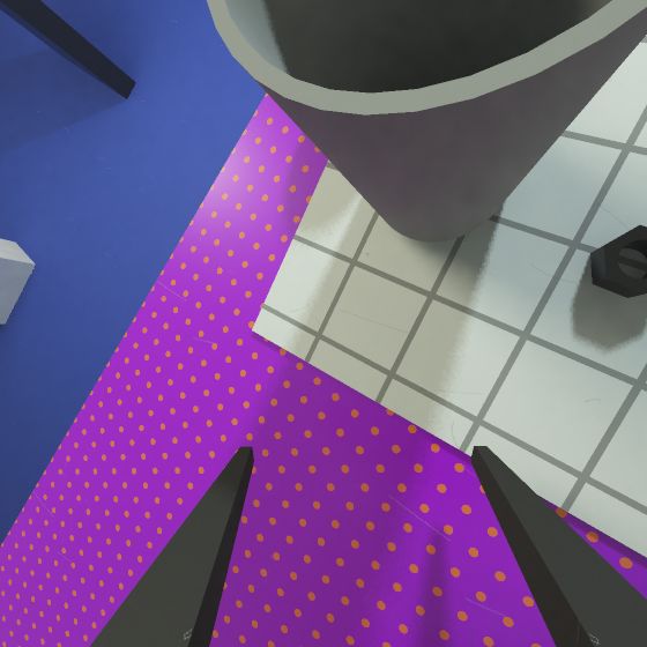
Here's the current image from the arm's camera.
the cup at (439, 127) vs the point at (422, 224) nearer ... The cup at (439, 127)
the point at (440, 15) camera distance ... 95 millimeters
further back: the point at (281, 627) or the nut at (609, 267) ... The point at (281, 627)
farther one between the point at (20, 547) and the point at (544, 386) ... The point at (20, 547)
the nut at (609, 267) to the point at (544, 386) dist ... 45 millimeters
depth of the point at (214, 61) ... 961 millimeters
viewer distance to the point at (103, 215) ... 1087 millimeters
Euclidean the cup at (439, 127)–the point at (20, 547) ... 325 millimeters
